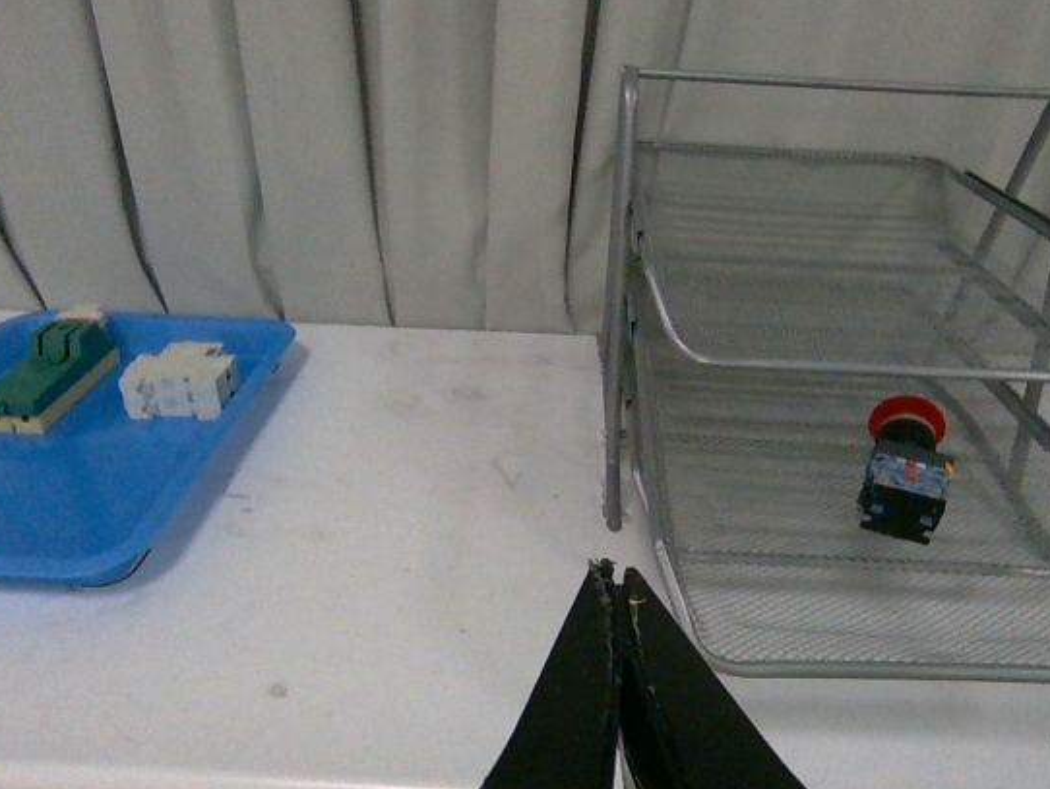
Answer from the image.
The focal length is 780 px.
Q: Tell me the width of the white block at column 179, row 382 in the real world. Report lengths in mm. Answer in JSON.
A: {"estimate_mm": 87}
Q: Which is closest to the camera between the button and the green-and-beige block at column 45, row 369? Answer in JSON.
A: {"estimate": "button"}
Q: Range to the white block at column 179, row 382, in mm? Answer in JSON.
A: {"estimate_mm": 582}
